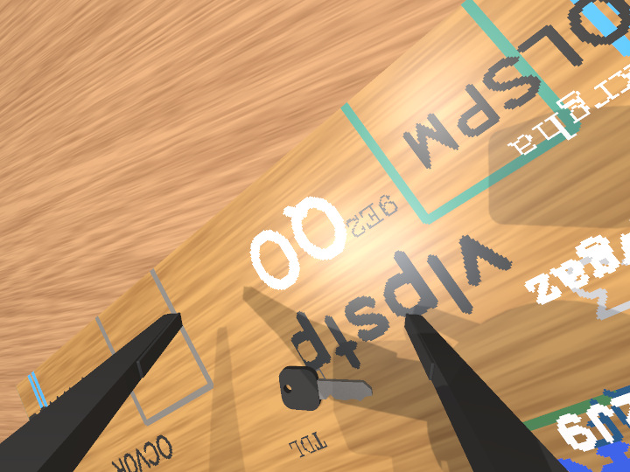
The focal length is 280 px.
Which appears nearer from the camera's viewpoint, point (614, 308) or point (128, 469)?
point (614, 308)

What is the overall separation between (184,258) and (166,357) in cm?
5.9

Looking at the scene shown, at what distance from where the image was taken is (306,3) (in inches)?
4.81

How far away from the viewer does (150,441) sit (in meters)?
0.162

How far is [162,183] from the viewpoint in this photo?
0.155m

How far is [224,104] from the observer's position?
139mm

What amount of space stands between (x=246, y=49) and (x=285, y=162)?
6.0cm

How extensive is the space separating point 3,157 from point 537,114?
0.326 meters

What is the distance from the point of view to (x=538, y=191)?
0.311ft

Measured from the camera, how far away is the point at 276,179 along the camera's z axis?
128 millimetres

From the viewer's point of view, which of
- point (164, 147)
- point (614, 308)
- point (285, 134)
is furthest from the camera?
point (164, 147)

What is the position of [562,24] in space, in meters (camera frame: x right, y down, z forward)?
(0.081, -0.070, 0.091)

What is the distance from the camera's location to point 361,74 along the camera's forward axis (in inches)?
4.55

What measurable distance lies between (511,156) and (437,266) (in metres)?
0.046

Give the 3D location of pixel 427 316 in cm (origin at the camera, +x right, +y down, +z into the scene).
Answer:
(4.4, 3.2, 10.8)

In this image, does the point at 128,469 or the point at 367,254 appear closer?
the point at 367,254

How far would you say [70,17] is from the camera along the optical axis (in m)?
0.174
